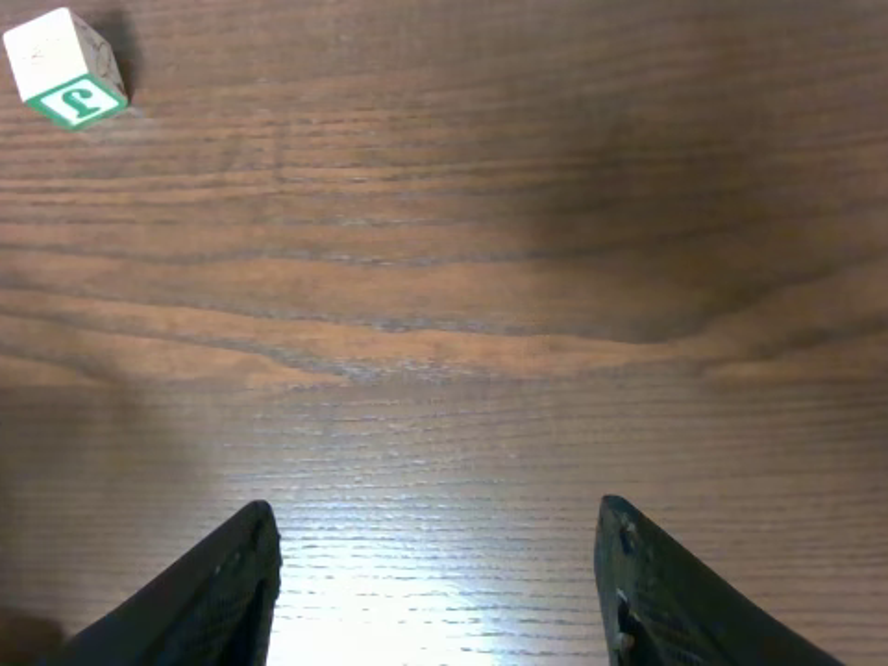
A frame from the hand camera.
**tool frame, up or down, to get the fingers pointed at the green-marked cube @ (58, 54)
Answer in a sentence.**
In the end effector's frame, pointing straight at the green-marked cube @ (58, 54) requires the gripper to move up.

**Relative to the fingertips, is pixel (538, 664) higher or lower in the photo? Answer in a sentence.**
Pixel (538, 664) is lower in the photo.

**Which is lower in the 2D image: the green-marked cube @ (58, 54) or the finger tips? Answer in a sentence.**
The finger tips are lower in the 2D image.

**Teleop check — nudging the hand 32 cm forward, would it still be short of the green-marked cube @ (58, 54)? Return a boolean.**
false

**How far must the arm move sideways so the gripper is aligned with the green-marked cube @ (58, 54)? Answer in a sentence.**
Relative to the jaws, the side-to-side position of the green-marked cube @ (58, 54) is 14.5 cm to the left.

